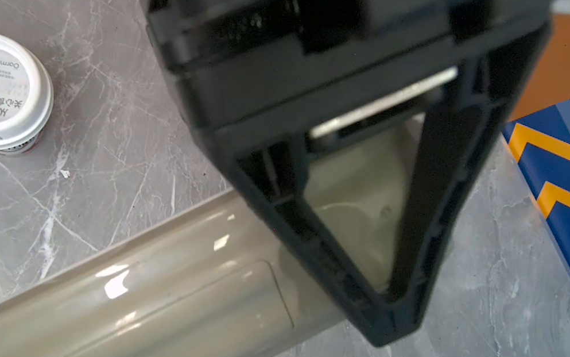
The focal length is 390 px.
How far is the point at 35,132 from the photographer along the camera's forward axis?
24.0 centimetres

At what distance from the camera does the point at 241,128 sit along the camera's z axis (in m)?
0.06

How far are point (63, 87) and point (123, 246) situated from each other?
11.04 inches

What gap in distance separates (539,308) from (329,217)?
1.754 ft

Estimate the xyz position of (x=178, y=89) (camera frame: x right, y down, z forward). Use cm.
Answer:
(-1.7, -1.3, 6.0)

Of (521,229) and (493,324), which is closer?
(493,324)

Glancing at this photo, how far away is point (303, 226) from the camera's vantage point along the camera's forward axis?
8.2 centimetres

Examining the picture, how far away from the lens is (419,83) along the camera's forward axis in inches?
2.74

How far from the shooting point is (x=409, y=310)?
11.0cm

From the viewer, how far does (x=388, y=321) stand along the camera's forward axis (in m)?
0.11

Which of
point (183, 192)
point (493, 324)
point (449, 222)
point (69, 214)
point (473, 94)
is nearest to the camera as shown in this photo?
point (473, 94)

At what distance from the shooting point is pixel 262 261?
0.317 feet

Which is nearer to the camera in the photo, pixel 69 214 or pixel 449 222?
pixel 449 222

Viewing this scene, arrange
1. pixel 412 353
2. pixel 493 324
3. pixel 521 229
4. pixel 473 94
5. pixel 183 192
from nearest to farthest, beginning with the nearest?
1. pixel 473 94
2. pixel 183 192
3. pixel 412 353
4. pixel 493 324
5. pixel 521 229

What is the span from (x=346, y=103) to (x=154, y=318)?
0.07 metres

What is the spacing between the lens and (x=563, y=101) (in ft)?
1.73

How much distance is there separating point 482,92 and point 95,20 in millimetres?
356

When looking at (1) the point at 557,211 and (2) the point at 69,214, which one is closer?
(2) the point at 69,214

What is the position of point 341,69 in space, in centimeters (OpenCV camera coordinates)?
(0.8, -1.6, 6.4)

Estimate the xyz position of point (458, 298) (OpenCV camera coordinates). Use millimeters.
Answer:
(192, 127, 464)

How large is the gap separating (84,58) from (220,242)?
306 millimetres

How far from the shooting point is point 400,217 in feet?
0.34

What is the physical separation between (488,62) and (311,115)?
1.57 inches
